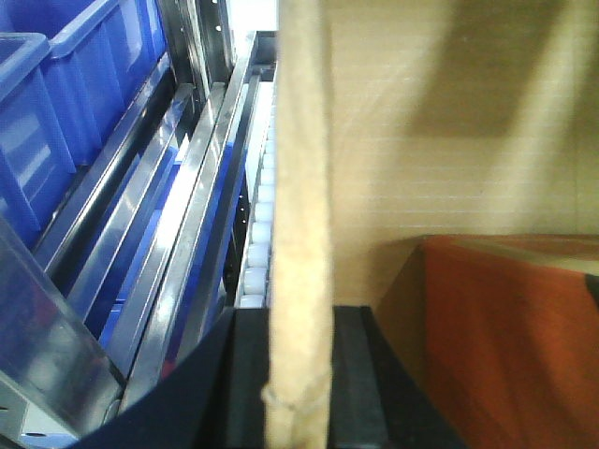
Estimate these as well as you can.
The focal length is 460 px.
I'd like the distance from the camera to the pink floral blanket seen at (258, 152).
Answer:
I can't tell, because I don't see any pink floral blanket.
Locate any box with one point.
Answer:
(299, 168)
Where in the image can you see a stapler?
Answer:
I can't tell, because I don't see any stapler.
I want to know how far the point at (509, 343) is from the camera.
Answer:
Around 209 mm.
